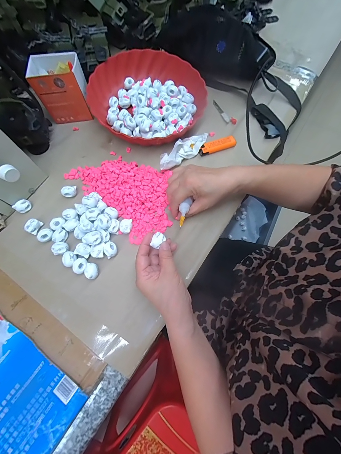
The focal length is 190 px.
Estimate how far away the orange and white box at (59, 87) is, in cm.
40.1
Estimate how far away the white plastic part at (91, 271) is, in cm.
31.1
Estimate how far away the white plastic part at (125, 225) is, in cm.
33.8
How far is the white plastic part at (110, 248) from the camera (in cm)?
32.2
